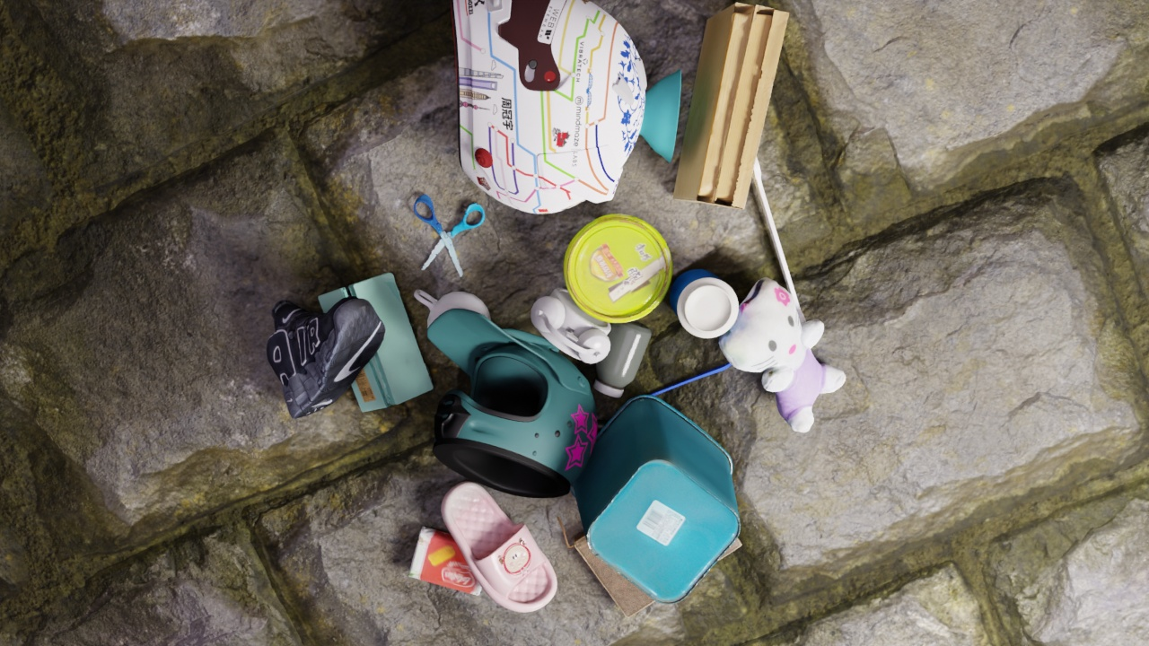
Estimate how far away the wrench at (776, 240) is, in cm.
115.5
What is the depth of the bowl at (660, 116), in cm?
109.4
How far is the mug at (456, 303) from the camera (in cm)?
117.3
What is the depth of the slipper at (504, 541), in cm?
121.6
